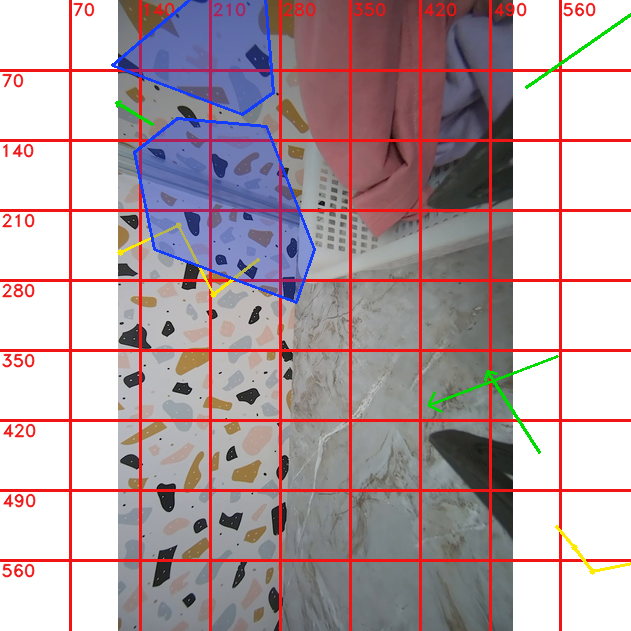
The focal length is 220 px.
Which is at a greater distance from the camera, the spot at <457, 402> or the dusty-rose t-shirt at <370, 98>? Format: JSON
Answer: {"result": "spot at <457, 402>"}
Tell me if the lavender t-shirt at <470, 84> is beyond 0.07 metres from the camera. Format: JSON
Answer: {"result": true}
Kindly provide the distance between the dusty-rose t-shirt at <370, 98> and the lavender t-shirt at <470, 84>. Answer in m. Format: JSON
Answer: {"result_m": 0.074}
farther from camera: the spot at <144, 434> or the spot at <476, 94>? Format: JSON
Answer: {"result": "spot at <144, 434>"}
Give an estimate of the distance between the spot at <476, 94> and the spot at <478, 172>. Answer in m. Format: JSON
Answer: {"result_m": 0.175}
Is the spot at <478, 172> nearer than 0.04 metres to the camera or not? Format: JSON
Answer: {"result": false}
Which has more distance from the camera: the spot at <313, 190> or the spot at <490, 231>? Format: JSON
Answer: {"result": "spot at <313, 190>"}
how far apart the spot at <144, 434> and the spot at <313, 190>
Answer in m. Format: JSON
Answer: {"result_m": 0.449}
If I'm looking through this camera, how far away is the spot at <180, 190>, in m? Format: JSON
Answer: {"result_m": 0.427}
